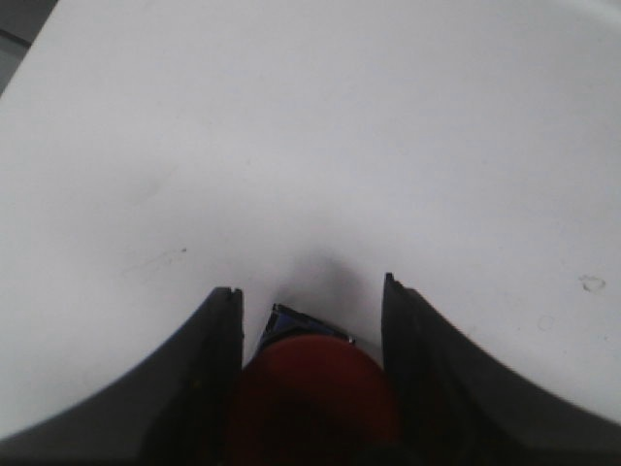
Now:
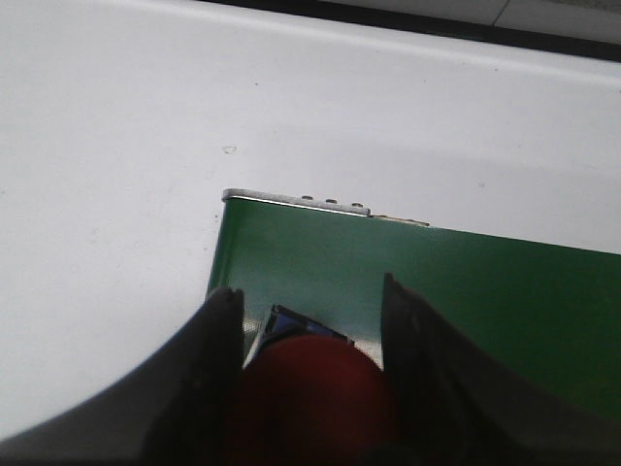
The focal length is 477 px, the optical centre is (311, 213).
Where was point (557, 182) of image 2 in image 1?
out of view
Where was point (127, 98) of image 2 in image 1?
[430, 137]
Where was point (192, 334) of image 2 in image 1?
on the gripper
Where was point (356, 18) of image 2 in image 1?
out of view
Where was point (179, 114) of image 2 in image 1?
[516, 192]
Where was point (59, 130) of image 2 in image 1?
[302, 167]
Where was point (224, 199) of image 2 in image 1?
out of view
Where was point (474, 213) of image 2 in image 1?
out of view
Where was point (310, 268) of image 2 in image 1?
out of view
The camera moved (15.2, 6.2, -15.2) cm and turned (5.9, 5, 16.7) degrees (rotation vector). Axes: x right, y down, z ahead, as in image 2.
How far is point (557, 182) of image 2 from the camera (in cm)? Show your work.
Same point in image 1: out of view, so can't triangulate
Depth ≈ 34.0 cm
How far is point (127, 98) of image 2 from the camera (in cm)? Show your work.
Same point in image 1: (430, 137)
Lens distortion: small
With the camera's turn undone = (430, 137) rotated by (-5.9, -5, -16.7) degrees = (367, 163)
Parallax in x = 367 − 127 = 240 px
Pixels from centre = 367 − 311 = 56 px
Depth = (focal length × move right − pixels from centre × move ahead) / parallax = (477 × 15.2 − 56 × (-15.2)) / 240 = (7250.4 − (-851.2)) / 240 = 8101.6 / 240 = 33.8 cm
